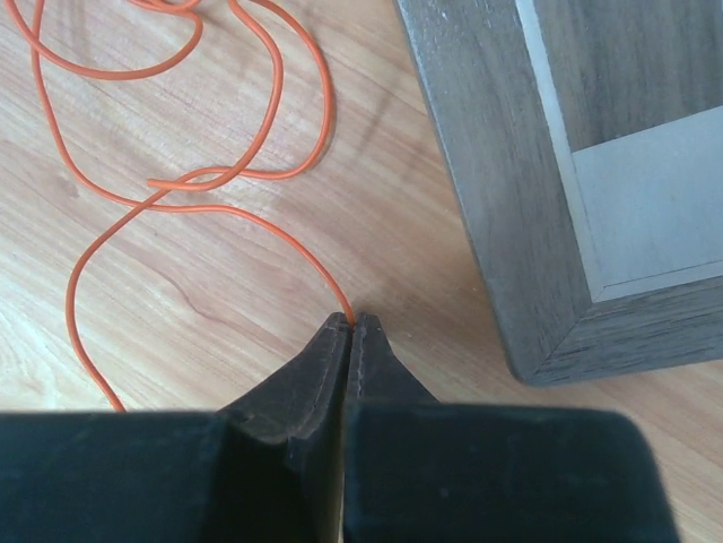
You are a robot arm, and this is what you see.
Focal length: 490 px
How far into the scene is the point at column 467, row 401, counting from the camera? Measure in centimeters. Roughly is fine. 15
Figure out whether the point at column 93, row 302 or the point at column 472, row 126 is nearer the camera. point at column 472, row 126
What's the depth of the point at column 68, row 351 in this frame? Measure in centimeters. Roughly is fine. 19
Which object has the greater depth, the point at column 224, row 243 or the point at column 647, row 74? point at column 224, row 243
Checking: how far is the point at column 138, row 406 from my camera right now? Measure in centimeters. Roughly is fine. 19
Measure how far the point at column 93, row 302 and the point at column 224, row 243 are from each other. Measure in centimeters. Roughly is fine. 6
